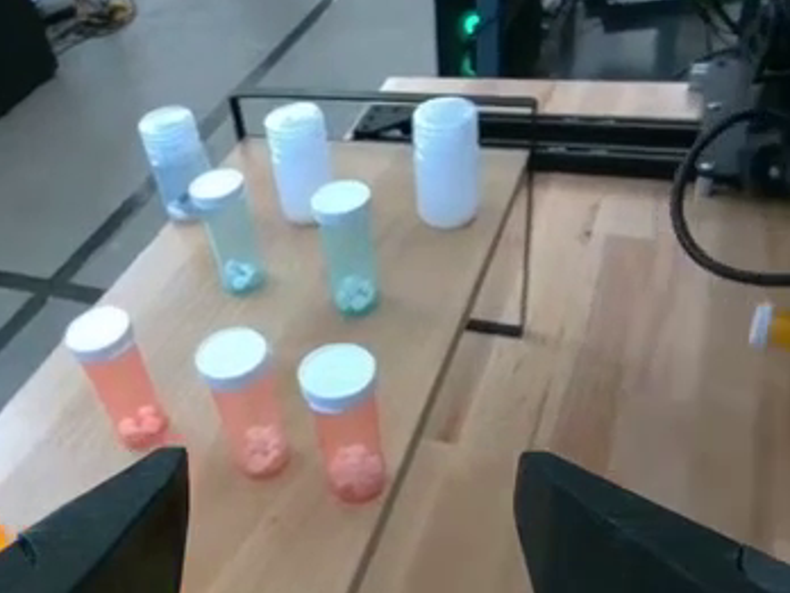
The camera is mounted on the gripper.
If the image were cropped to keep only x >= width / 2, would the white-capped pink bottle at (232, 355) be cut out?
yes
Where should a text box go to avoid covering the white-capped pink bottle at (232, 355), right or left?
right
